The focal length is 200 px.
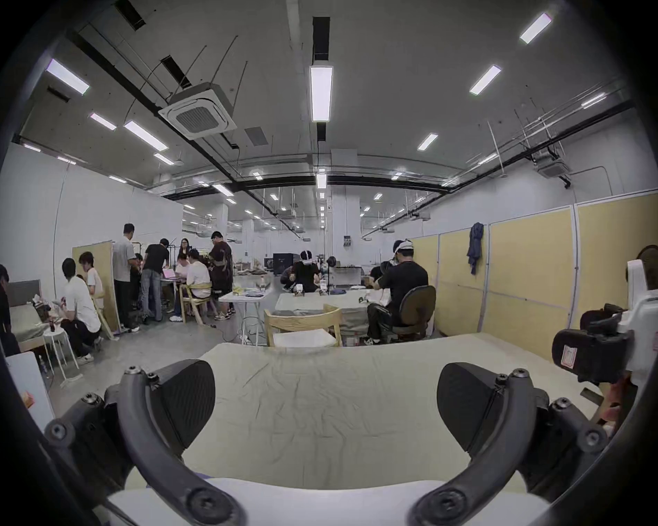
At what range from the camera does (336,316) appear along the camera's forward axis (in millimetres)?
1299

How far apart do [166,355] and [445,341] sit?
2794 millimetres

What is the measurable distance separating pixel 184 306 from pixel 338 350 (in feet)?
10.080

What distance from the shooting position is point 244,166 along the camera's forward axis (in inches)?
243.84

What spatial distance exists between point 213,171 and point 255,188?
5.755 ft

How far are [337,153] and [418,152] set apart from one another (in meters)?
3.152

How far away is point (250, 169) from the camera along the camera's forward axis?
246.28 inches

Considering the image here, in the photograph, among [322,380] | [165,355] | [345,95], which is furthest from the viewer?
[345,95]

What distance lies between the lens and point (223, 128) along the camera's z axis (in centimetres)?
255.5

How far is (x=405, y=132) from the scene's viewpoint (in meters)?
5.298

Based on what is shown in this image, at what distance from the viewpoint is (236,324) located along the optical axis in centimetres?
292.7

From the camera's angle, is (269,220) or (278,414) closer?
(278,414)

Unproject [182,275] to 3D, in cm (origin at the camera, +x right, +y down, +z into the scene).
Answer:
(-256.8, 20.7, 284.3)

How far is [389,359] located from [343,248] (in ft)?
19.212

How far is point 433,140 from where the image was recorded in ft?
17.886

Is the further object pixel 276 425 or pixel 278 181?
pixel 278 181

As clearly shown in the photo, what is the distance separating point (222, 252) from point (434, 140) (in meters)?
7.258

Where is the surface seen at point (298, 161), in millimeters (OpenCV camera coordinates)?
(-1029, -3434, 6052)

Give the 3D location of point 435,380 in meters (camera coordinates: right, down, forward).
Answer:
(0.509, 0.558, 0.750)

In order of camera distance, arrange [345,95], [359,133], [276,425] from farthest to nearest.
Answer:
[359,133] > [345,95] > [276,425]

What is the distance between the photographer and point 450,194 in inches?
280.72

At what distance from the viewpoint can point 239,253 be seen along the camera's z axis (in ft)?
24.503

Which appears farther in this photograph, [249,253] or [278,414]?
[249,253]
